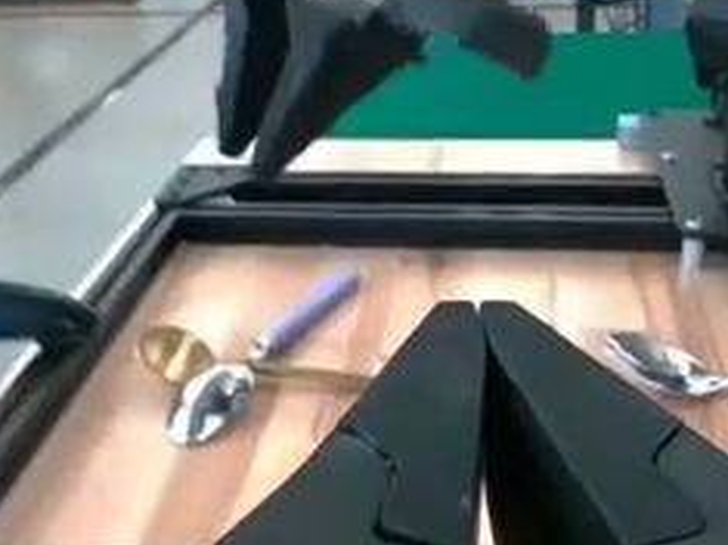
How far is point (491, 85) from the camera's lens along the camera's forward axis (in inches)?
56.58

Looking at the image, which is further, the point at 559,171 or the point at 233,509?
the point at 559,171

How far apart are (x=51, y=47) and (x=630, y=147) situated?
415.0 cm

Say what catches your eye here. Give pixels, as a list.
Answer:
- table (556, 298)

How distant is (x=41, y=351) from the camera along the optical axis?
0.50 meters

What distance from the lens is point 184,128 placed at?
342.5cm

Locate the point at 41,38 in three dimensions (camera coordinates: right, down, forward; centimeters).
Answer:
(-150.2, -109.4, 463.7)

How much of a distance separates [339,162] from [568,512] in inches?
25.91

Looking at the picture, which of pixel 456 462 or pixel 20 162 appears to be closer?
pixel 456 462

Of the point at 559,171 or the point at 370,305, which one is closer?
the point at 370,305

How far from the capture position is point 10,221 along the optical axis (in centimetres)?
281.6

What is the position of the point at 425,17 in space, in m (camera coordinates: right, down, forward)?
(0.020, -0.082, 0.314)

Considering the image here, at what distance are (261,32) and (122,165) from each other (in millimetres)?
2854

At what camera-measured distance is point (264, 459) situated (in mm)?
445

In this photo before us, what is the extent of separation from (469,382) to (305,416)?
396 mm

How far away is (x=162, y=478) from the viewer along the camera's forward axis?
43.8cm

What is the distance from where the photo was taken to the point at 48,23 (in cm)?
488.7

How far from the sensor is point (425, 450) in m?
0.07
